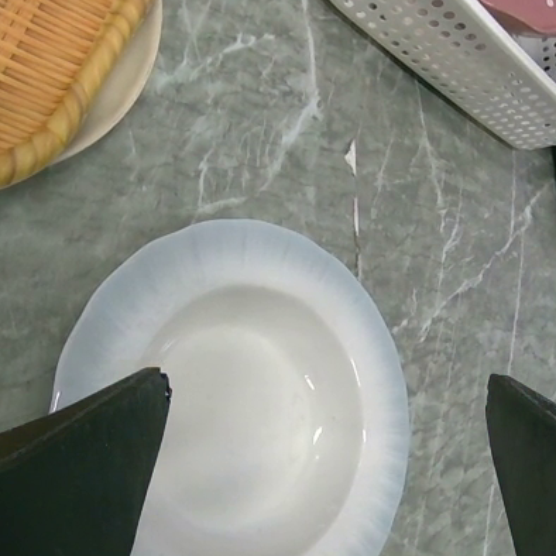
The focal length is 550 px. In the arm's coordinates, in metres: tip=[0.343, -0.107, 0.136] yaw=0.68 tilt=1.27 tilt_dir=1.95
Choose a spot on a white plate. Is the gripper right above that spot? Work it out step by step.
White plate: at (273, 498)
Going straight down, the gripper lands at: (133, 413)
Gap right in the picture ≈ 0.070 m
Gap up in the picture ≈ -0.036 m
Picture right, in the arm's axes = (cos(yaw), sin(yaw)) = (cos(0.68), sin(0.68)) = (0.778, 0.629)
Picture up, in the arm's axes = (-sin(yaw), cos(yaw)) = (-0.629, 0.778)
Move = gap right × picture right + gap up × picture up = 0.070 × (0.778, 0.629) + (-0.036) × (-0.629, 0.778) = (0.077, 0.016) m
New position = tip + move = (0.343, -0.107) + (0.077, 0.016) = (0.420, -0.091) m
Distance to move = √(0.077² + 0.016²) = 0.079 m
Lined up (within 0.02 m)? 0.079 ≥ 0.02, so no
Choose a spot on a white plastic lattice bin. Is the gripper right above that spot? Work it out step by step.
White plastic lattice bin: at (555, 89)
Going straight down, the gripper lands at: (133, 413)
Gap right in the picture ≈ 0.229 m
Gap up in the picture ≈ 0.238 m
Picture right, in the arm's axes = (cos(yaw), sin(yaw)) = (cos(0.68), sin(0.68)) = (0.778, 0.629)
Picture up, in the arm's axes = (-sin(yaw), cos(yaw)) = (-0.629, 0.778)
Move = gap right × picture right + gap up × picture up = 0.229 × (0.778, 0.629) + 0.238 × (-0.629, 0.778) = (0.028, 0.329) m
New position = tip + move = (0.343, -0.107) + (0.028, 0.329) = (0.371, 0.222) m
Distance to move = √(0.028² + 0.329²) = 0.330 m
Lined up (within 0.02 m)? 0.330 ≥ 0.02, so no
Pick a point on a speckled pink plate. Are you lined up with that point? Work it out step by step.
Speckled pink plate: at (534, 4)
Going straight down, the gripper lands at: (133, 413)
Gap right in the picture ≈ 0.200 m
Gap up in the picture ≈ 0.287 m
Picture right, in the arm's axes = (cos(yaw), sin(yaw)) = (cos(0.68), sin(0.68)) = (0.778, 0.629)
Picture up, in the arm's axes = (-sin(yaw), cos(yaw)) = (-0.629, 0.778)
Move = gap right × picture right + gap up × picture up = 0.200 × (0.778, 0.629) + 0.287 × (-0.629, 0.778) = (-0.025, 0.349) m
New position = tip + move = (0.343, -0.107) + (-0.025, 0.349) = (0.318, 0.242) m
Distance to move = √((-0.025)² + 0.349²) = 0.350 m
Lined up (within 0.02 m)? 0.350 ≥ 0.02, so no
